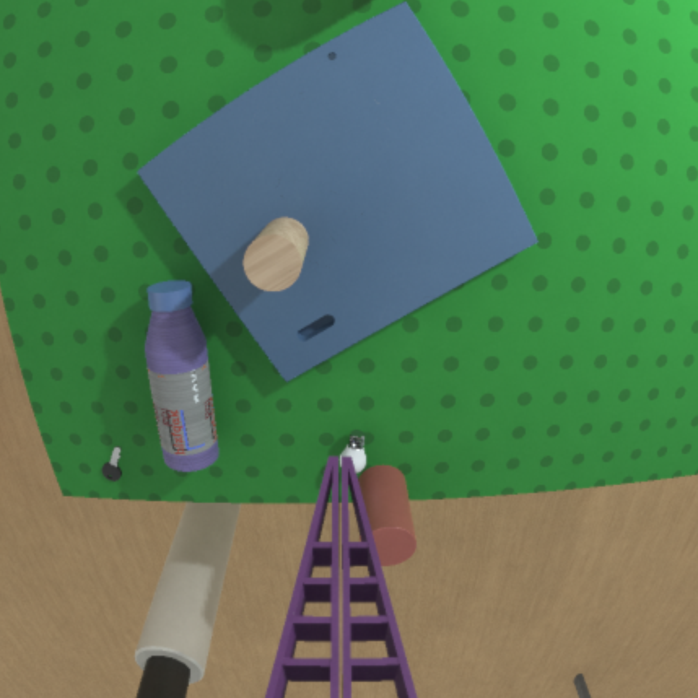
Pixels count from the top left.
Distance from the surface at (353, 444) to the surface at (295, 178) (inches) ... 7.9 in
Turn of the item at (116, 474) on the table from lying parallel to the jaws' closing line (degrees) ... 53°
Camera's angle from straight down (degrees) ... 23°
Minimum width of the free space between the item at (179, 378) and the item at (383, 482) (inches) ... 4.6 in
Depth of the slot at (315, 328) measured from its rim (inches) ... 0.4 in
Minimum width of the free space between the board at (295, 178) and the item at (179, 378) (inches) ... 0.5 in
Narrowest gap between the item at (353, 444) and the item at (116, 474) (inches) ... 7.4 in
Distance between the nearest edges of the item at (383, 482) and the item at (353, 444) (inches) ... 0.4 in
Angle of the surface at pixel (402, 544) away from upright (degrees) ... 90°
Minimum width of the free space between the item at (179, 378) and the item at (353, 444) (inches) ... 3.7 in
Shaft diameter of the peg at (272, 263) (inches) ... 1.2 in
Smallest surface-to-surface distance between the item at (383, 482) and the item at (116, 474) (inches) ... 8.1 in
